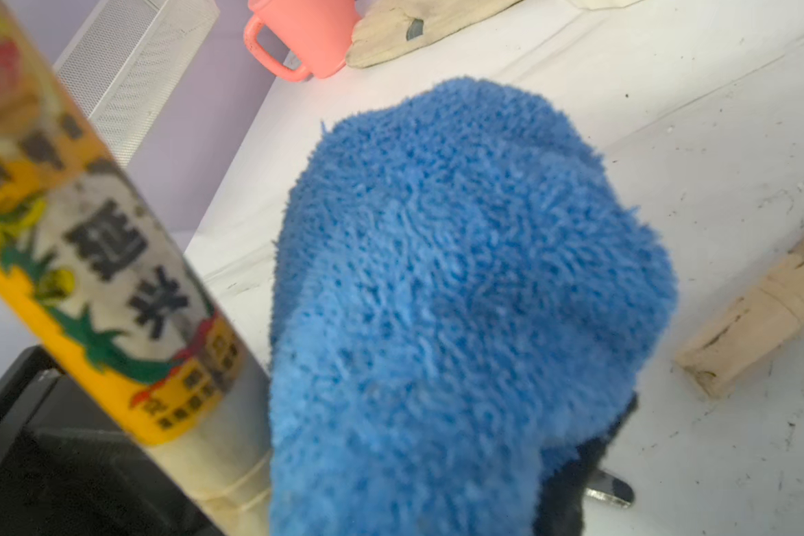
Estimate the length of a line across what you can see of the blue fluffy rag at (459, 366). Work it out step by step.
Physical size ~ 5.2 cm
Edge pixels: (273, 366), (641, 366)
Size in the image = 641 - 273 = 368 px
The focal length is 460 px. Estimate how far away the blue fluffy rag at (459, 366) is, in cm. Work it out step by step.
Distance from the camera = focal length * physical size / size in the image = 460 * 5.2 / 368 = 6.5 cm
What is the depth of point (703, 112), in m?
0.267
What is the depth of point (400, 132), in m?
0.076
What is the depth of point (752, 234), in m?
0.223
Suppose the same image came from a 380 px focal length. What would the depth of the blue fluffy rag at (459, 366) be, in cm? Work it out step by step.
Distance from the camera = focal length * physical size / size in the image = 380 * 5.2 / 368 = 5.4 cm
